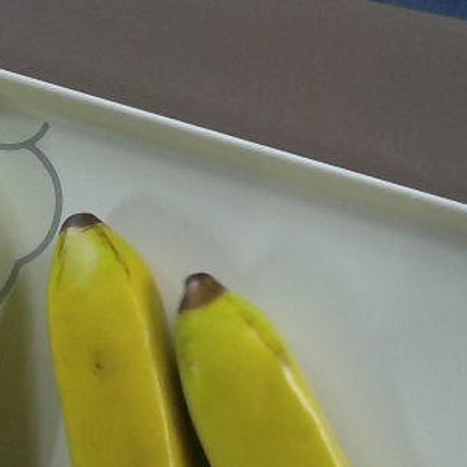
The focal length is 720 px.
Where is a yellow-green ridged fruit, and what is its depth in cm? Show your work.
Pixel: (266, 438)
Edges: (196, 428), (301, 375)
Size in pixels = √((301 − 196)² + (428 − 375)²) = 118 px
Actual size ≈ 3.2 cm
Depth = focal length × actual size / size in pixels = 720 × 3.2 / 118 = 19.5 cm
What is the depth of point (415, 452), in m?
0.223
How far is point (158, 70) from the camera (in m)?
0.248
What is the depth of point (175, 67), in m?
0.249
